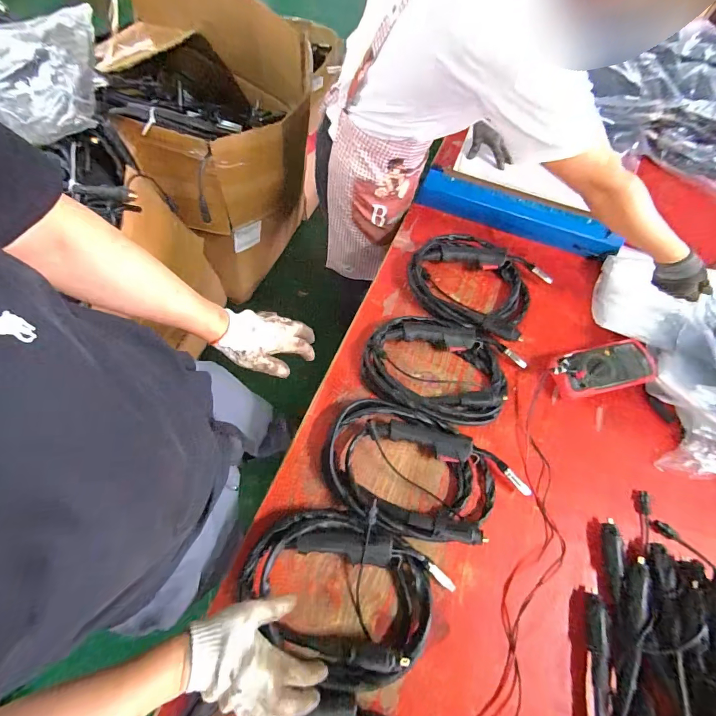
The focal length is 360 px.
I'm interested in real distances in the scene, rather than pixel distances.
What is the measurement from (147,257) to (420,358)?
0.54 meters

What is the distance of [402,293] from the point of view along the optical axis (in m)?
0.85

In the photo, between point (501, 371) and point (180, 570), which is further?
point (501, 371)

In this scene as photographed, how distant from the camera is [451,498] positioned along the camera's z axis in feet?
2.15

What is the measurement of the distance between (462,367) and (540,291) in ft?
0.95

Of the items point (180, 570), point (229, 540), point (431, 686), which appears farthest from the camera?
point (229, 540)

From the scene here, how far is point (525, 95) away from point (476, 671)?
0.91 meters

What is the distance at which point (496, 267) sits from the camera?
0.88m

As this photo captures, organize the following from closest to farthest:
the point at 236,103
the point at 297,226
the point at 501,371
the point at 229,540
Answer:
1. the point at 229,540
2. the point at 501,371
3. the point at 236,103
4. the point at 297,226

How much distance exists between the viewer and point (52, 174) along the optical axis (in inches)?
11.32

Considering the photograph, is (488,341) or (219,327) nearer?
(219,327)

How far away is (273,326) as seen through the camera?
1.950ft

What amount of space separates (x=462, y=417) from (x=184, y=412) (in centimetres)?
49.5

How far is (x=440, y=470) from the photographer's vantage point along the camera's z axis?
67.9 cm

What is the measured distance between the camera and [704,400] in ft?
1.97

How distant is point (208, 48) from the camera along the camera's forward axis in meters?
1.21

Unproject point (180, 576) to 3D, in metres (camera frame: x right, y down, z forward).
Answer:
(-0.246, 0.303, 0.504)

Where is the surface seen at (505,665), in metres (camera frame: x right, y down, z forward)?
(0.231, 0.481, 0.568)

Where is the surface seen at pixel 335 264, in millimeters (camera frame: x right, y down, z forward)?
(-71, -295, 1148)

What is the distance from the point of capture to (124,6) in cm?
121.1

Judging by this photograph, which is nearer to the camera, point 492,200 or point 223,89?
point 492,200

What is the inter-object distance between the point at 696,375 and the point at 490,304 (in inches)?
16.45

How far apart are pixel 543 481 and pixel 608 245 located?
0.60 m
